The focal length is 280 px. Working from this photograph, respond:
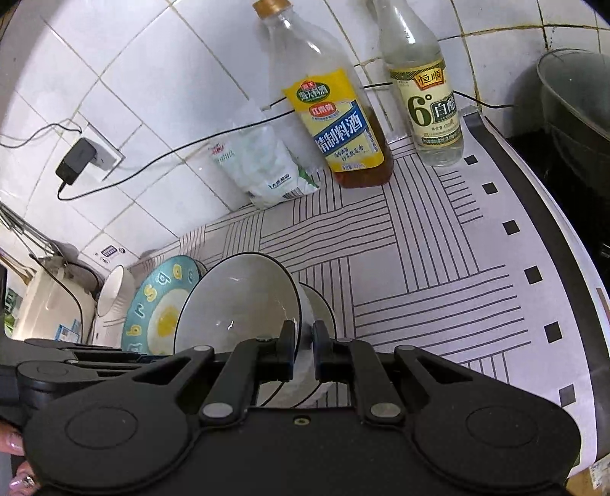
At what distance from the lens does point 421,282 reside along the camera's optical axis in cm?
25.4

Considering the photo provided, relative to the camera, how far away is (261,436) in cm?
5.0

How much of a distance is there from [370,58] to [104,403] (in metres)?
0.400

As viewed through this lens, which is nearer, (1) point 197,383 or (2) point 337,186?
(1) point 197,383

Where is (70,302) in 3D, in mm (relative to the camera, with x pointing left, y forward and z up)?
(617, 564, -104)

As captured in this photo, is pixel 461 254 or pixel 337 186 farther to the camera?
pixel 337 186

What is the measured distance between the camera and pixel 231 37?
257 millimetres

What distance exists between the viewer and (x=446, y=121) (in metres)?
0.257

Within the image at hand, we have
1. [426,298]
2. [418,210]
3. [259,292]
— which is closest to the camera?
[259,292]

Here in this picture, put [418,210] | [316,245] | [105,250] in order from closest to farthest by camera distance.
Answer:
[418,210]
[316,245]
[105,250]

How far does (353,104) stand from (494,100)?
253 millimetres

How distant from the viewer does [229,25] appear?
24.3 centimetres

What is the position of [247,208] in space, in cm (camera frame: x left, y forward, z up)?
(9.2, 47.5, 9.4)

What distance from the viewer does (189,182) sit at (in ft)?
1.475

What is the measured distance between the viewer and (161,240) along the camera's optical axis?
1.868 feet

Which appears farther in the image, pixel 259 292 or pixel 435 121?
pixel 435 121

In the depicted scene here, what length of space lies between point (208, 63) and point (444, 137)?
0.308 m

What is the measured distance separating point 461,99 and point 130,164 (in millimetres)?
542

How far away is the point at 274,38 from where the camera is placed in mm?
227

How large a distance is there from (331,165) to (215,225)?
25.0 cm

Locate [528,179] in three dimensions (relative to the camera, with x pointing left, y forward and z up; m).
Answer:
(-0.264, 0.239, 0.098)

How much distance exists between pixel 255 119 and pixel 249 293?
24.8 centimetres

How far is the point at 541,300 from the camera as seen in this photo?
0.180 metres
